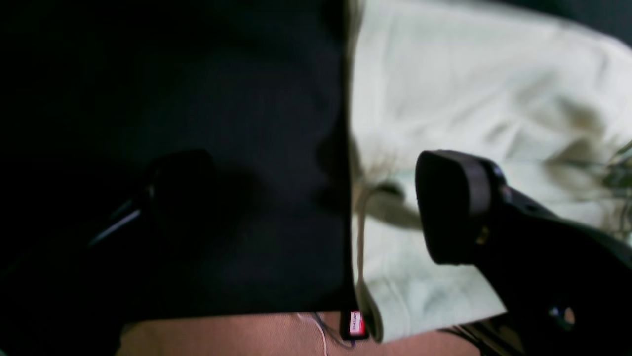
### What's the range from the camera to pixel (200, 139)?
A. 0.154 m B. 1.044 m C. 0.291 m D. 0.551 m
A

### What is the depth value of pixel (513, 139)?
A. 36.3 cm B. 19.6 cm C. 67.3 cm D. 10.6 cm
B

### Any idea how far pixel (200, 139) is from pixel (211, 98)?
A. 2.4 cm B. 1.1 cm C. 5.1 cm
A

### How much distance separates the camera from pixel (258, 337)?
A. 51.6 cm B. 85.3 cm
B

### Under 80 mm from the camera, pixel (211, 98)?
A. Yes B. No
B

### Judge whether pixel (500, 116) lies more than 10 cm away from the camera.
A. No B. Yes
B

